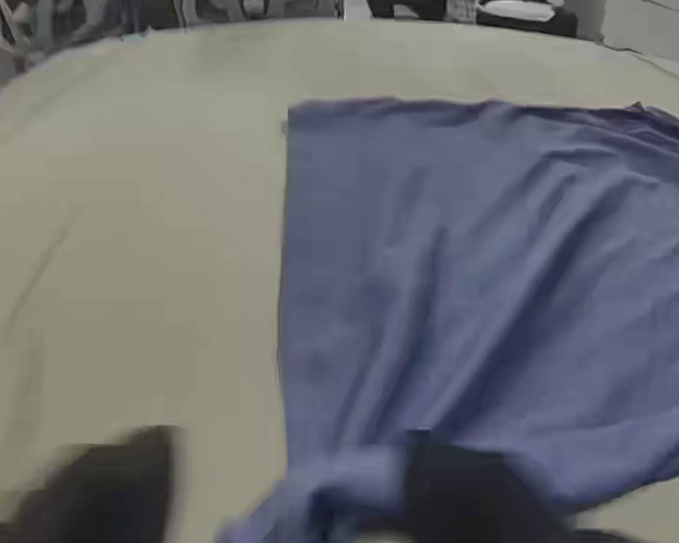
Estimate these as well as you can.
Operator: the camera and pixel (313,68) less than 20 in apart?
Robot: no
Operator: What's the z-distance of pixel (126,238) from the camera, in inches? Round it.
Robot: 12 in
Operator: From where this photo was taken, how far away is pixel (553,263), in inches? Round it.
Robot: 11 in
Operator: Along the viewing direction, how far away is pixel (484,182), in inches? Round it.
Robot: 14 in
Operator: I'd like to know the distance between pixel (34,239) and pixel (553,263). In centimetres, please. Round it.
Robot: 40 cm
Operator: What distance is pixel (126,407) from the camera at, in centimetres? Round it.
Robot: 20 cm
